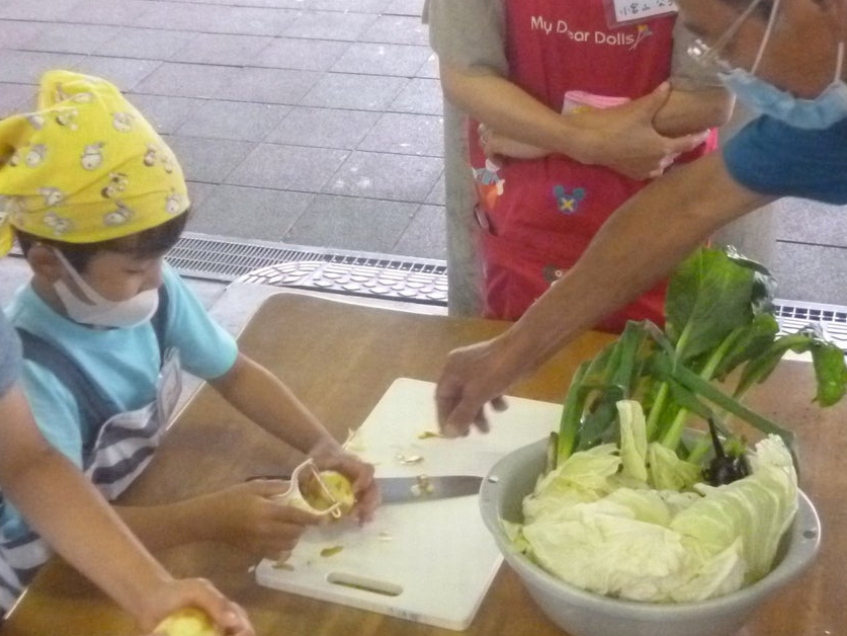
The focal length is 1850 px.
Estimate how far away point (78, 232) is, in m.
1.868
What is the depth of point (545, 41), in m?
2.305
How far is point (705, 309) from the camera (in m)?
1.741
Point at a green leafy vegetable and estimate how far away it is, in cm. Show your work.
Pixel: (691, 378)
Edges: (557, 462), (775, 319)
Span in pixels = sqrt((775 - 557)**2 + (462 - 319)**2) = 261 px
Actual span ~ 24.4 cm
Distance = focal length * actual span / span in pixels = 1850 * 24.4 / 261 = 173.0 cm
